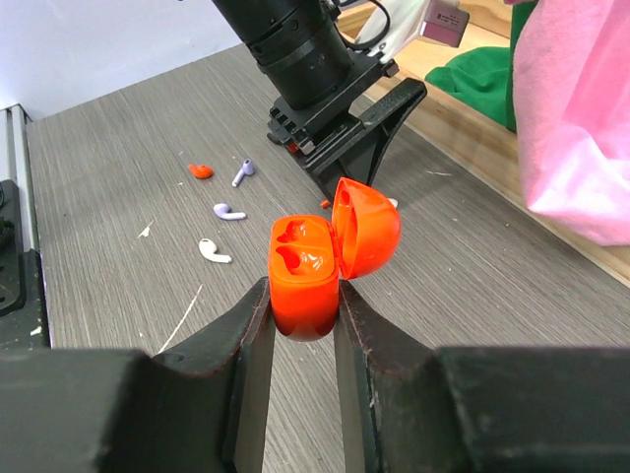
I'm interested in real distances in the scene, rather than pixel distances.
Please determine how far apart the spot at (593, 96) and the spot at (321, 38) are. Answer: My estimate is 19.0 centimetres.
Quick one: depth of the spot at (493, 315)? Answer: I'd estimate 27.6 centimetres.
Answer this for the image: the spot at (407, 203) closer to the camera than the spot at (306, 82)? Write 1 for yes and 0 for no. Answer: 0
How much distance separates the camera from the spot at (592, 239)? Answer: Looks like 25.8 centimetres.
